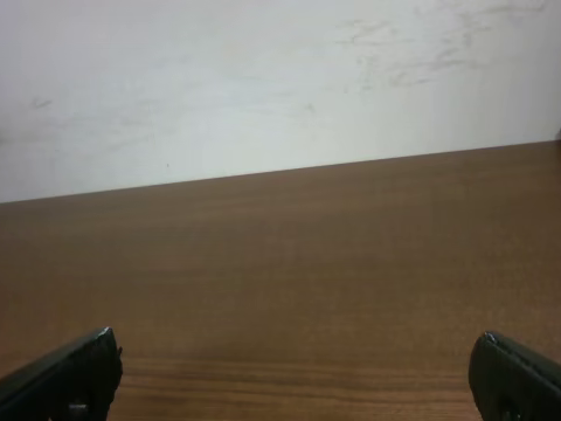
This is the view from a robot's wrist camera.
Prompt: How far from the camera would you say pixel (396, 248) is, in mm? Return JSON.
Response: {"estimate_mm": 399}

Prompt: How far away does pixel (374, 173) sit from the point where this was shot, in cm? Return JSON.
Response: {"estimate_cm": 56.4}

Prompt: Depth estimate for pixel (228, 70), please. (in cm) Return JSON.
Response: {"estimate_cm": 57.3}

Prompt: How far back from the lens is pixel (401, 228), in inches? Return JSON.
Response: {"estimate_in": 16.8}

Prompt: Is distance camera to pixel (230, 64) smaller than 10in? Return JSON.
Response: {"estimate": false}

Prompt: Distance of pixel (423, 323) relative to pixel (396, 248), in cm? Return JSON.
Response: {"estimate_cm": 10.7}

